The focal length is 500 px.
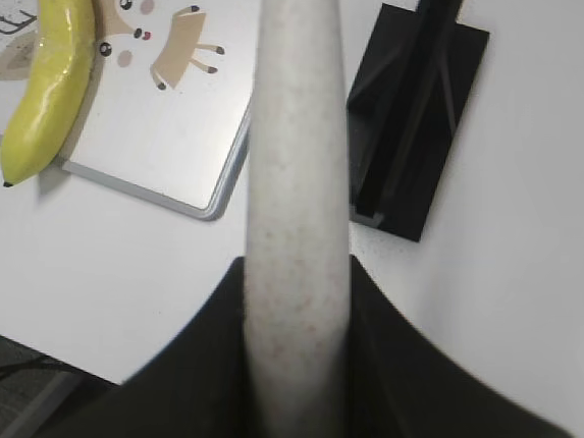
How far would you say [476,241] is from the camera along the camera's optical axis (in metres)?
0.33

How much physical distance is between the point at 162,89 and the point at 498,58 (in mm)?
238

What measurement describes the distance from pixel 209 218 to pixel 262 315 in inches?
10.44

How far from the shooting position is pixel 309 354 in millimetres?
90

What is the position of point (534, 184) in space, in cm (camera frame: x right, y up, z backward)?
(16.1, 2.3, -32.9)

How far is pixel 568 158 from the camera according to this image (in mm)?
327

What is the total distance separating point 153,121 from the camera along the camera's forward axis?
36.1 centimetres

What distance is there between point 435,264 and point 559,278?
7.7cm

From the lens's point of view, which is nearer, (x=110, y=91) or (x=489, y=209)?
(x=489, y=209)

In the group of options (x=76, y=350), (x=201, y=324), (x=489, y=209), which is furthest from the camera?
(x=76, y=350)

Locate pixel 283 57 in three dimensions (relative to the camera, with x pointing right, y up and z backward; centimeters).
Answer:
(-0.2, 3.1, -9.3)

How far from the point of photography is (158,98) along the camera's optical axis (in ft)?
1.19

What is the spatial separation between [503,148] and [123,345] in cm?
29.4

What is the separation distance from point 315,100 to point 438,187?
0.863 feet

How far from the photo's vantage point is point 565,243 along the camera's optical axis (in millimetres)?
324

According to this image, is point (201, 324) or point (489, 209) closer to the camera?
point (201, 324)

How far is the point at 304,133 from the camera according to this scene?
9.2 cm

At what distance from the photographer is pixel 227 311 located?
9.4 cm

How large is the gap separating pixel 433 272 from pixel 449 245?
0.02 metres

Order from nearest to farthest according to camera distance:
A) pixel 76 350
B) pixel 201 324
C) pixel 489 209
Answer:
1. pixel 201 324
2. pixel 489 209
3. pixel 76 350

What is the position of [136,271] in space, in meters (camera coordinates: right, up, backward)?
(-0.111, -0.037, -0.361)

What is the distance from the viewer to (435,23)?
0.729 ft

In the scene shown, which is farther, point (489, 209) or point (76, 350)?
point (76, 350)
